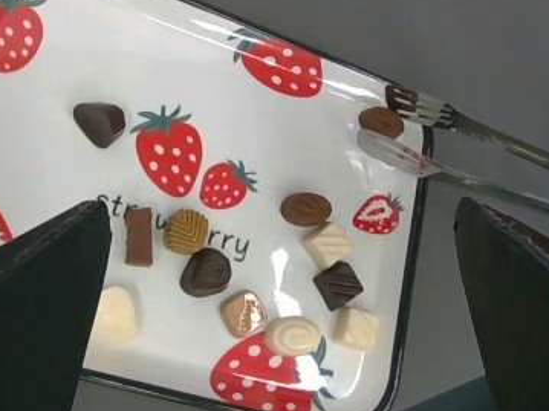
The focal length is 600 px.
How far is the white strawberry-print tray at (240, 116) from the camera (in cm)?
40.8
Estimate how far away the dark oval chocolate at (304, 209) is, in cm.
42.4
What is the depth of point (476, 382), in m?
0.45
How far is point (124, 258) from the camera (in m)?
0.38
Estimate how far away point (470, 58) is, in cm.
53.7
